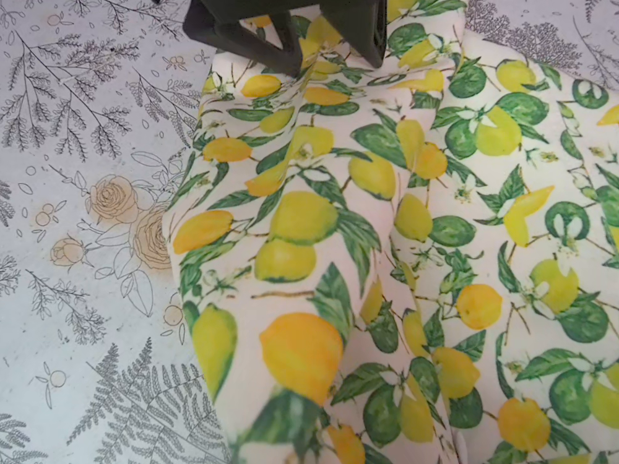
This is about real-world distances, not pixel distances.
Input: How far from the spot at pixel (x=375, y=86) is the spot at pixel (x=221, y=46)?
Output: around 78mm
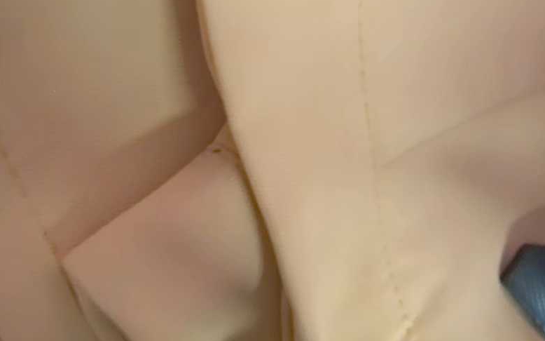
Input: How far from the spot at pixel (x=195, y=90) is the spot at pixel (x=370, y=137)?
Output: around 43mm
